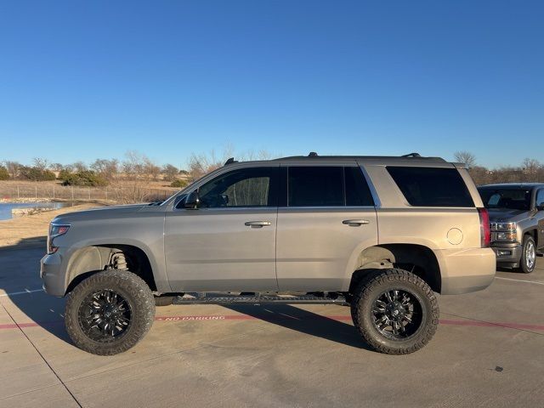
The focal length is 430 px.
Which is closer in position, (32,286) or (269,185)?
(269,185)

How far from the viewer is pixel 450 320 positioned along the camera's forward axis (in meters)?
5.68

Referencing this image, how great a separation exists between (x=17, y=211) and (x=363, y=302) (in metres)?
28.9

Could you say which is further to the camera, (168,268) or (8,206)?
(8,206)

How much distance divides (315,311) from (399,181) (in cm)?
237

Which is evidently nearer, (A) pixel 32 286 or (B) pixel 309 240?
(B) pixel 309 240

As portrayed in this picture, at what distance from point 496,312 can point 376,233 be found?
9.08 ft

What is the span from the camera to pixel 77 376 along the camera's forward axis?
13.4 feet

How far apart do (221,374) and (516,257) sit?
669 centimetres

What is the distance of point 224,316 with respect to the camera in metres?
5.99

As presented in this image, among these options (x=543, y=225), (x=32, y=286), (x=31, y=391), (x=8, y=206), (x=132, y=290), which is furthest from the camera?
(x=8, y=206)

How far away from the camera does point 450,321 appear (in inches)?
222

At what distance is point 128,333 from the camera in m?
4.58

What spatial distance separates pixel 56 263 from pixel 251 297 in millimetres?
2117

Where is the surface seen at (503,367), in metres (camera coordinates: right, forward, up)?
(2.24, 4.19, -1.58)

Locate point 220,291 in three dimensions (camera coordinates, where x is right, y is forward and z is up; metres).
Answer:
(-0.56, 4.70, -0.94)

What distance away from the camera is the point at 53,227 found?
4766 mm

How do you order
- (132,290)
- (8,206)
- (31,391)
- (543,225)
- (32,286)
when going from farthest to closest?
(8,206), (543,225), (32,286), (132,290), (31,391)

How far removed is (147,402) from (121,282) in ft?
4.57

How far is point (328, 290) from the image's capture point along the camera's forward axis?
15.5 feet

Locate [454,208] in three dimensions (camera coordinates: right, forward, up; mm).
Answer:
(1972, 4691, -51)

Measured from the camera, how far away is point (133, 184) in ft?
80.8

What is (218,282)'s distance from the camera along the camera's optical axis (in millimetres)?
4633
